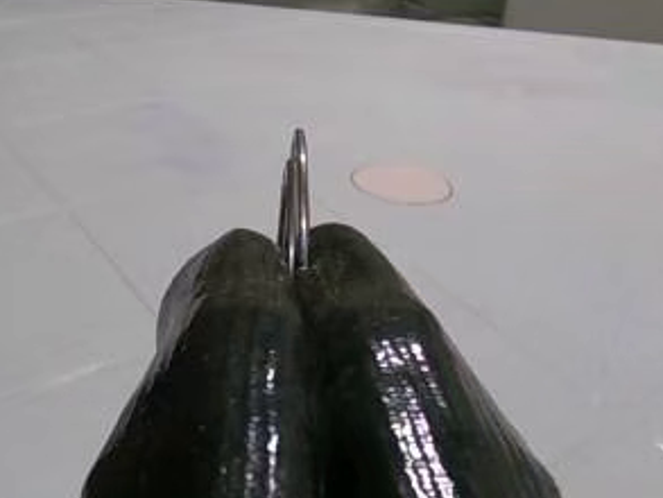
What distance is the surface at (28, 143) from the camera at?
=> 45.8cm
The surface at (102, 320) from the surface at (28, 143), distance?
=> 18.2cm
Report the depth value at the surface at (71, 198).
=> 40.3cm
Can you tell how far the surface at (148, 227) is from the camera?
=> 38.5cm
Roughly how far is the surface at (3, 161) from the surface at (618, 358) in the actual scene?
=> 28.8cm
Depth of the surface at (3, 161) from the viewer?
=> 43.3cm
